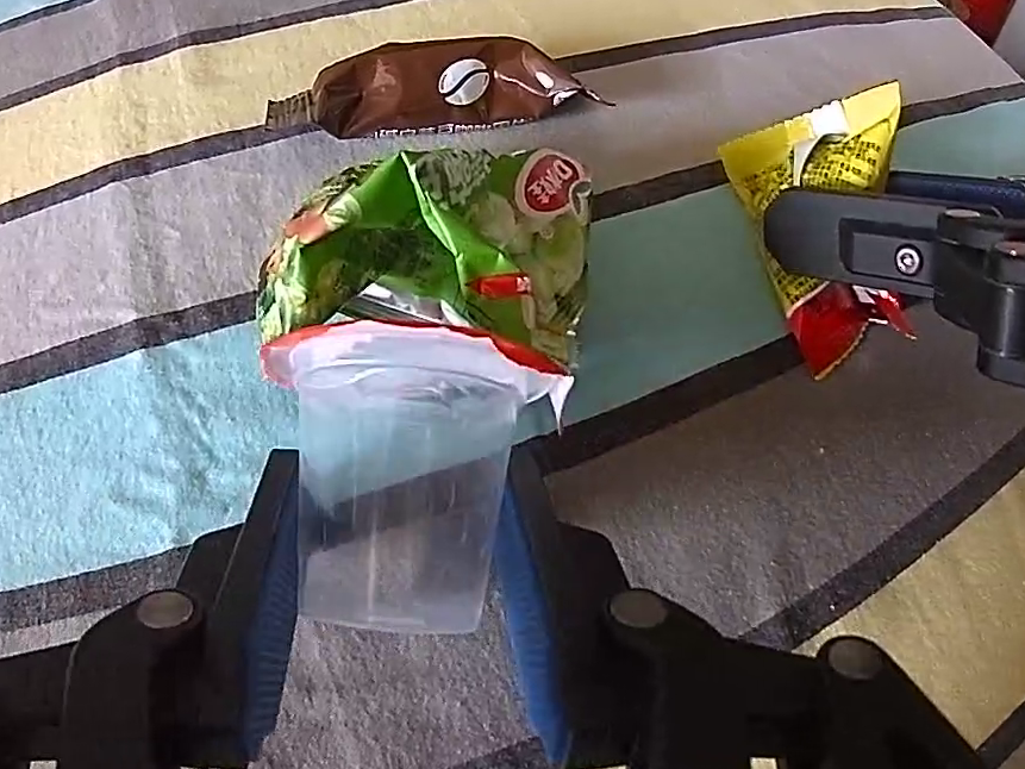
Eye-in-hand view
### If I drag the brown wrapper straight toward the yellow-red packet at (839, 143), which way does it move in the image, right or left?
right

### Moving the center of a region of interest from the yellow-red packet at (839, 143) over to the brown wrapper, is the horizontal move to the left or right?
left

